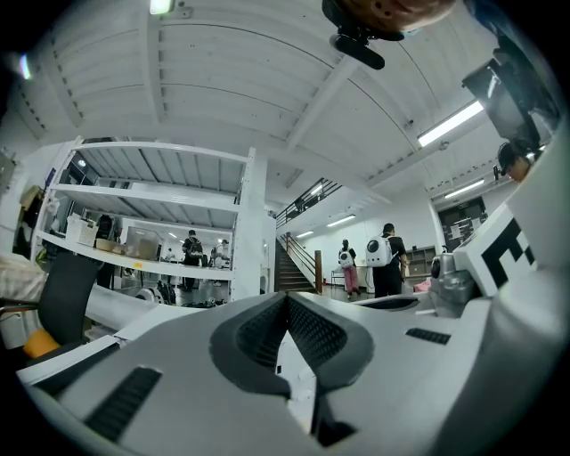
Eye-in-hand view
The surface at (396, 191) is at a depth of 2.8m.
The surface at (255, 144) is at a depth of 1.6m.
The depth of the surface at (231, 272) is 0.7m.
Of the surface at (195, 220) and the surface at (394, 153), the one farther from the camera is the surface at (394, 153).
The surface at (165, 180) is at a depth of 1.1m.
